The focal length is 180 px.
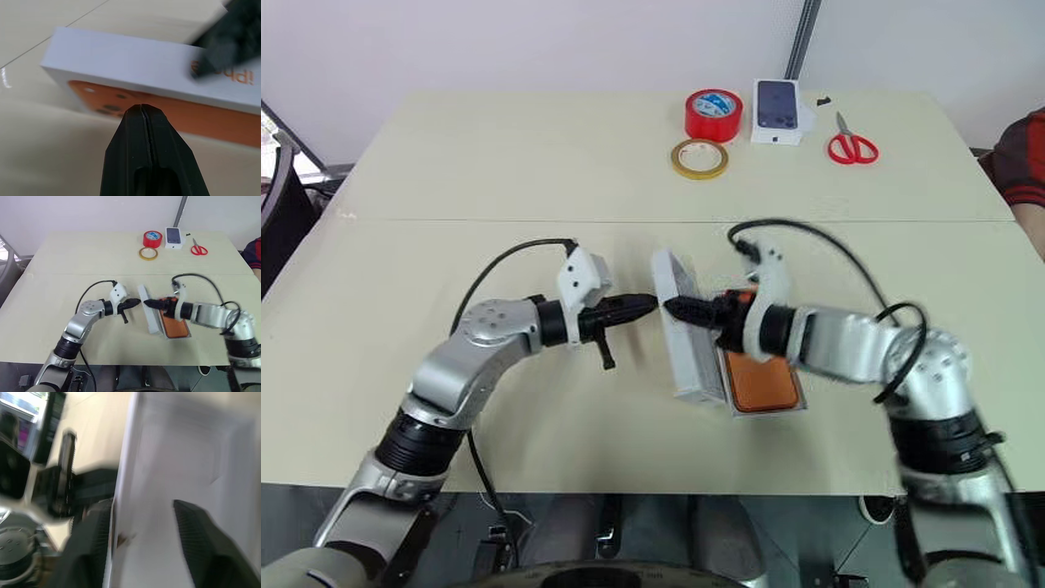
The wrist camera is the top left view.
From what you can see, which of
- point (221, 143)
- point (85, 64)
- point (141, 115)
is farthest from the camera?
point (221, 143)

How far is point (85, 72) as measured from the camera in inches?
3.95

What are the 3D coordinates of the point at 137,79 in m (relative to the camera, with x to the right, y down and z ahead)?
(0.004, -0.010, 0.097)

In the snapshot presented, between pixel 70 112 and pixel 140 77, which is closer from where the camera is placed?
pixel 140 77

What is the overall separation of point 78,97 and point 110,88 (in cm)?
3.9

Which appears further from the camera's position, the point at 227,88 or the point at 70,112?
the point at 70,112

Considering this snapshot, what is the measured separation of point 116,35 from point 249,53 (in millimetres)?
69

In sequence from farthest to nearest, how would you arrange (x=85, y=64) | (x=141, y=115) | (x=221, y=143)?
(x=221, y=143) > (x=85, y=64) > (x=141, y=115)

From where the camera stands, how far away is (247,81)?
9.7cm

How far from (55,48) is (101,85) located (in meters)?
0.035

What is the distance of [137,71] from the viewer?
3.86 inches

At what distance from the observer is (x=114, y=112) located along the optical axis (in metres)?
0.152

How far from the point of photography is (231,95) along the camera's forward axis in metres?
0.095

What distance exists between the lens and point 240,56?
8.8cm

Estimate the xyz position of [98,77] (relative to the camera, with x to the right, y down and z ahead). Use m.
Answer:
(-0.018, -0.011, 0.101)

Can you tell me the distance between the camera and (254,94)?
0.312 ft

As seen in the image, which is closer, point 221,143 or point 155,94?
point 155,94

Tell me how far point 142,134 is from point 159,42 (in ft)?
0.192

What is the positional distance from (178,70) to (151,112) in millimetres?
29

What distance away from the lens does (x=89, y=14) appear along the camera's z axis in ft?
1.107

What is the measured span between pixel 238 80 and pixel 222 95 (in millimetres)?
13

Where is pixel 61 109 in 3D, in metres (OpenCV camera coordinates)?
(-0.066, 0.011, 0.173)

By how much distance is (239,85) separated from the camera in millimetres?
96
